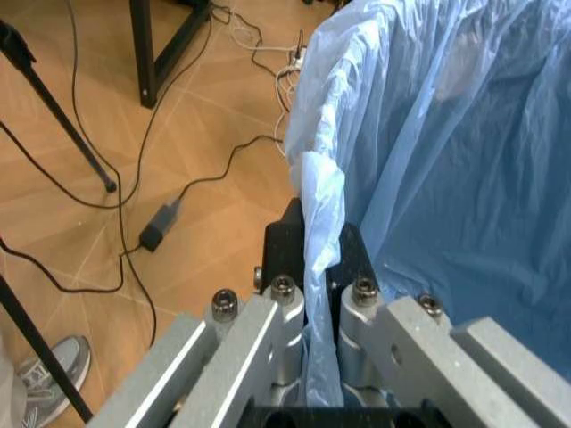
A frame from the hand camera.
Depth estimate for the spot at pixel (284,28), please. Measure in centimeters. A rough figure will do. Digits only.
188
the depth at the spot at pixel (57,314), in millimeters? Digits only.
764
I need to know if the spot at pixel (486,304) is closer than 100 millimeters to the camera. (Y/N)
N
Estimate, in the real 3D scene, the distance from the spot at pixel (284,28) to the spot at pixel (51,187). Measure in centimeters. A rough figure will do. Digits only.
149
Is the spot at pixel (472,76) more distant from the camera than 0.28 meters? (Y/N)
N
